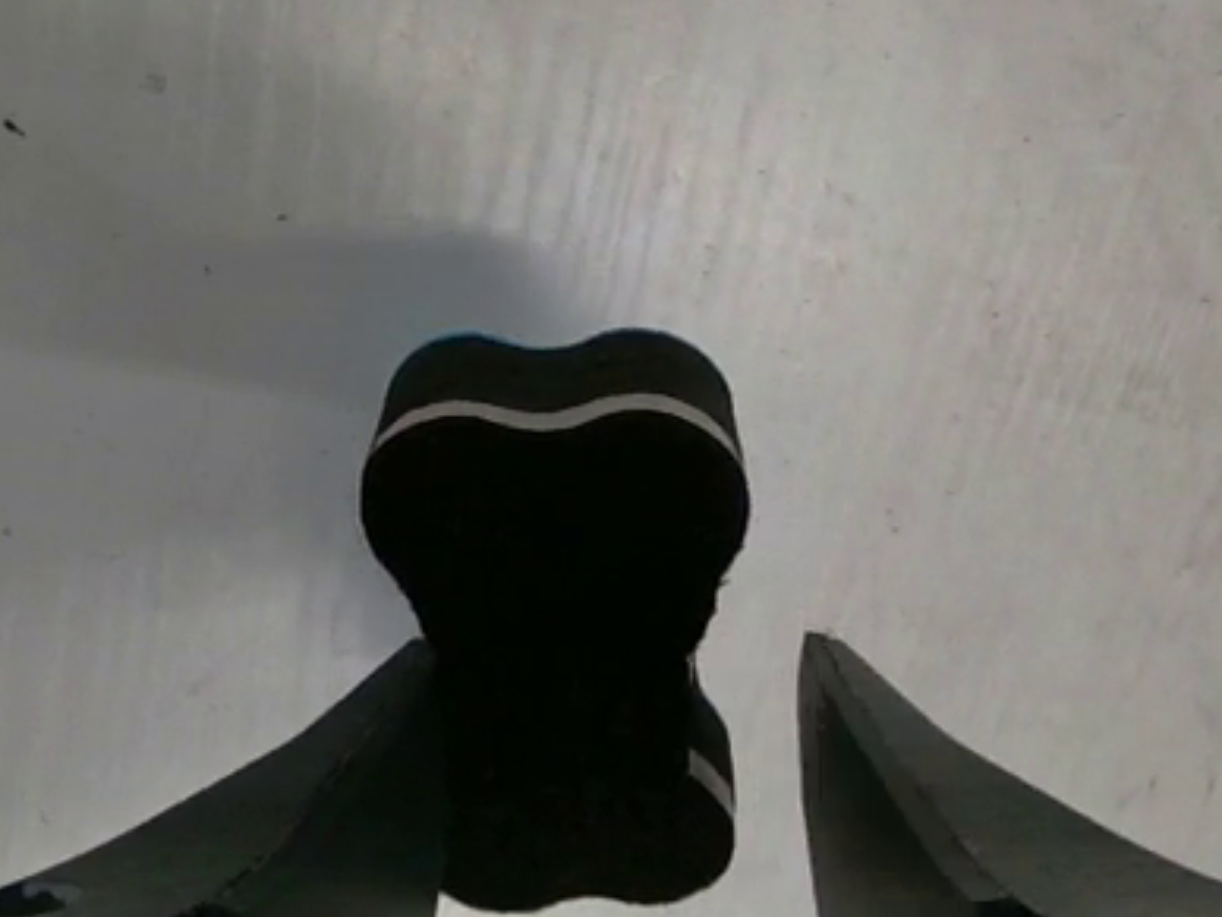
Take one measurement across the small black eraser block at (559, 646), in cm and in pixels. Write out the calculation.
Physical size ≈ 6.2 cm
Opposite edges: (548, 347), (569, 898)
Size in pixels = √((569 − 548)² + (898 − 347)²) = 551 px
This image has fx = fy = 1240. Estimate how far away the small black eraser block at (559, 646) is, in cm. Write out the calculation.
Distance from the camera = focal length × physical size ÷ size in pixels = 1240 × 6.2 ÷ 551 = 14.0 cm
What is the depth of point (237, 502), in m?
0.166
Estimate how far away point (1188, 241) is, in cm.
20.1
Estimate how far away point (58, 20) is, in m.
0.138
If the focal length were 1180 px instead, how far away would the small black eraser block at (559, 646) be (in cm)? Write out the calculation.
Distance from the camera = focal length × physical size ÷ size in pixels = 1180 × 6.2 ÷ 551 = 13.3 cm
